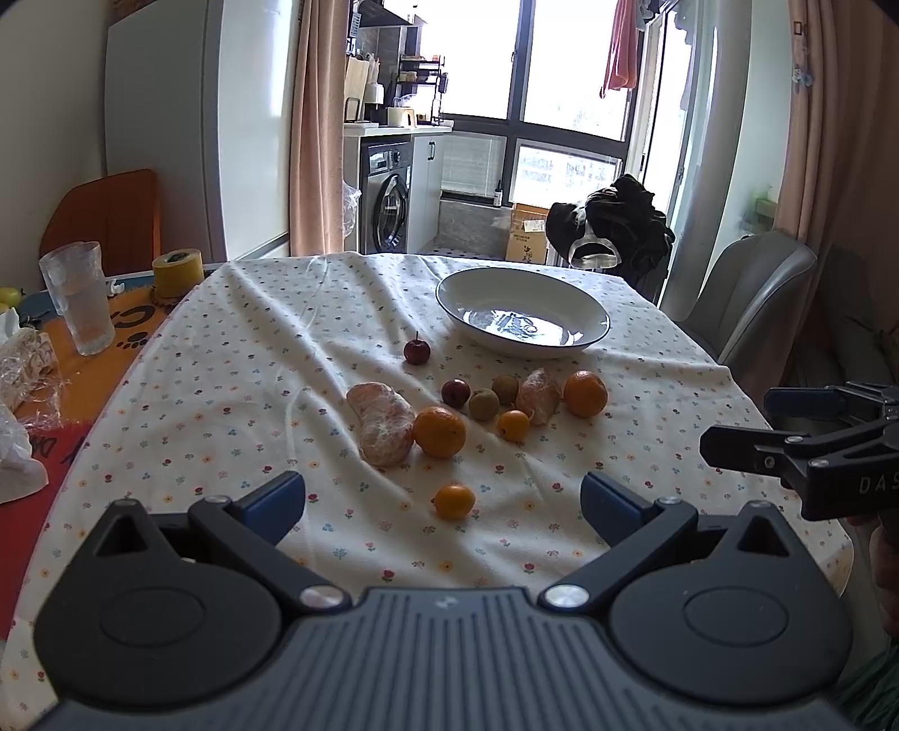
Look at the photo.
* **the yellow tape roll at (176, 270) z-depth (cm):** 49.1
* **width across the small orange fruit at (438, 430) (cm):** 4.0
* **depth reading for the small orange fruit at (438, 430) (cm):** 29.8
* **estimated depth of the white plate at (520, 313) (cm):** 52.1
